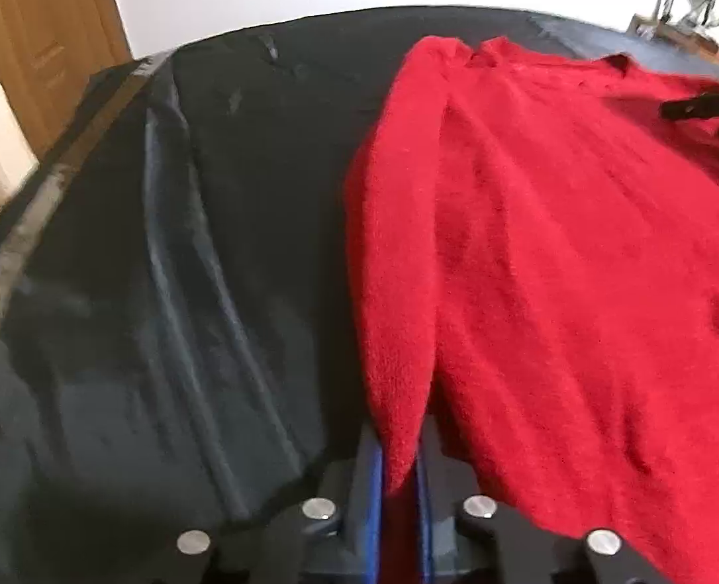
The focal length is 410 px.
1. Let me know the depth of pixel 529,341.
4.9 inches.
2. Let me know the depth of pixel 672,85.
11.7 inches.
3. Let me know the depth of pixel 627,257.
6.1 inches.
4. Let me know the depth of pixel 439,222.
6.4 inches.
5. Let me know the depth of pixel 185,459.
5.1 inches.
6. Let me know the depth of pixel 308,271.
7.0 inches.
